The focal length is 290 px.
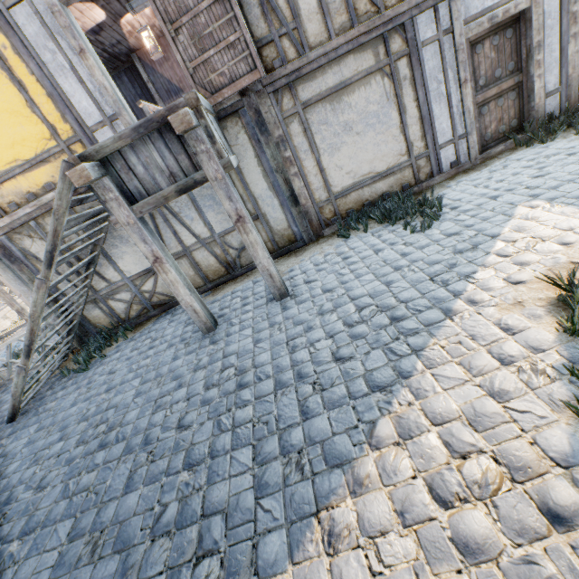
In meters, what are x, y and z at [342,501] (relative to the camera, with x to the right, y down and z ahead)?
(0.37, 1.50, 2.05)

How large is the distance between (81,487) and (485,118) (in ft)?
28.8

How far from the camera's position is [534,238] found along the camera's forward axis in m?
3.45

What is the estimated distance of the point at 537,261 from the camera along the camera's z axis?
312 centimetres

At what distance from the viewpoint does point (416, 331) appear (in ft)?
9.97

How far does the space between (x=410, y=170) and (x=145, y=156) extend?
498 cm

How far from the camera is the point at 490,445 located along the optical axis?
6.39ft

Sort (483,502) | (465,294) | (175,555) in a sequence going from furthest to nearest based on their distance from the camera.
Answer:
(465,294)
(175,555)
(483,502)

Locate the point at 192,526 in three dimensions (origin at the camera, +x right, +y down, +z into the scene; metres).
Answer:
(-0.79, 1.93, 2.36)

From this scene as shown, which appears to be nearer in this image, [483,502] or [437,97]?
[483,502]

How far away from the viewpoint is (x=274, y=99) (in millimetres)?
5172

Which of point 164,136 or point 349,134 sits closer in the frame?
point 164,136

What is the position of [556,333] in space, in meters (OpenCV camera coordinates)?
(2.20, 0.36, 2.39)

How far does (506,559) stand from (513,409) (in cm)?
91

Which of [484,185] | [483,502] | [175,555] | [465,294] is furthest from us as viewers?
[484,185]

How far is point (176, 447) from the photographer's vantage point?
3133 mm

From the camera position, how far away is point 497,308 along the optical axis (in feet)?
9.32

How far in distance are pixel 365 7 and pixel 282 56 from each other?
1.53 meters

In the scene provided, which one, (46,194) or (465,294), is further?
(46,194)

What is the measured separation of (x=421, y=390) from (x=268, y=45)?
5.67 m

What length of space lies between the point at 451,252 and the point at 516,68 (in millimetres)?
4565

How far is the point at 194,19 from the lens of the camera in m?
4.39

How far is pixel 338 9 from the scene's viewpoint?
15.5 feet
